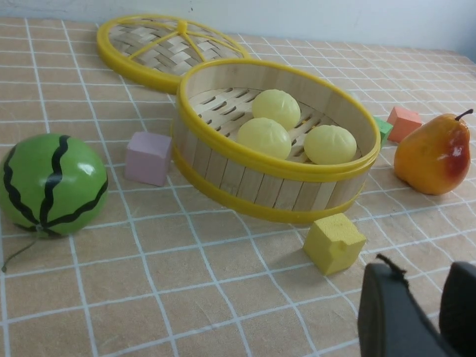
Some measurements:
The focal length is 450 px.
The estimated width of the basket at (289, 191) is 19.2 centimeters.
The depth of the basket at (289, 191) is 40.8 centimeters.
